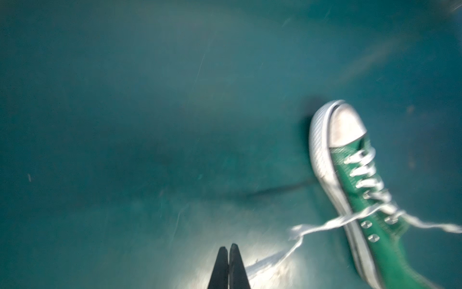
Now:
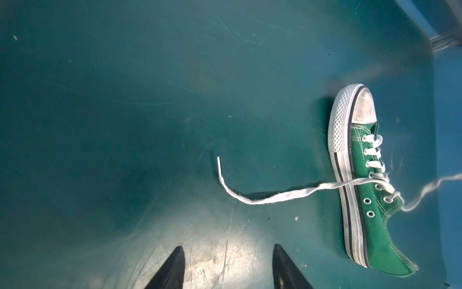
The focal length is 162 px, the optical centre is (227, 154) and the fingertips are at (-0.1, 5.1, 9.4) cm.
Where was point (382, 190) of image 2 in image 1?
[380, 211]
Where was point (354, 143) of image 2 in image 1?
[337, 168]
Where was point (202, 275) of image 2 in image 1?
out of view
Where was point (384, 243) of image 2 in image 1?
[397, 269]
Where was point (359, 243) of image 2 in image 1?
[370, 268]
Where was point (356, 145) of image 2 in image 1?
[340, 169]
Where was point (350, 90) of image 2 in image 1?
[323, 114]
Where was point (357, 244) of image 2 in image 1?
[369, 269]
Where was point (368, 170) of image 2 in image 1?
[362, 190]
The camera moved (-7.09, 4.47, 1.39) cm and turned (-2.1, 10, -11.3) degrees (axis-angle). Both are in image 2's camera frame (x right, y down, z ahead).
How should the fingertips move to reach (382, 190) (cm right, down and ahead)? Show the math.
Match in image 1: (380, 211)
Lens distortion: small
With the camera's turn undone = (380, 211) rotated by (2.1, -10, 11.3) degrees = (321, 220)
Disparity in x = 321 − 382 = -61 px
Pixels from centre = 321 − 227 = 94 px
Depth = (focal length × move right − pixels from centre × move ahead) / disparity = (162 × (-7.09) − 94 × 1.39) / (-61) = (-1148.58 − 130.66) / (-61) = -1279.24 / (-61) = 21.0 cm
Right of the camera ≈ 20.2 cm
Down from the camera ≈ 4.3 cm
Offset = (right, down, depth) − fingertips = (20.2, 4.3, 21.0) − (-0.1, 5.1, 9.4) = (20.3, -0.8, 11.6) cm
Between the fingers? no
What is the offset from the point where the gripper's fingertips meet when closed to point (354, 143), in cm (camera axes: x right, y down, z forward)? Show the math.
Match in image 1: (337, 168)
Lens distortion: small
With the camera's turn undone = (337, 168) rotated by (2.1, -10, 11.3) degrees = (296, 178)
Disparity in x = 296 − 354 = -58 px
Pixels from centre = 296 − 227 = 69 px
Depth = (focal length × move right − pixels from centre × move ahead) / disparity = (162 × (-7.09) − 69 × 1.39) / (-58) = (-1148.58 − 95.91) / (-58) = -1244.49 / (-58) = 21.5 cm
Right of the camera = (x − centre x) × depth / focal length = (354 − 227) × 21.5 / 162 = 16.9 cm
Down from the camera = (y − centre y) × depth / focal length = (143 − 154) × 21.5 / 162 = -1.5 cm
Offset = (right, down, depth) − fingertips = (16.9, -1.5, 21.5) − (-0.1, 5.1, 9.4) = (17.0, -6.6, 12.1) cm
Between the fingers? no
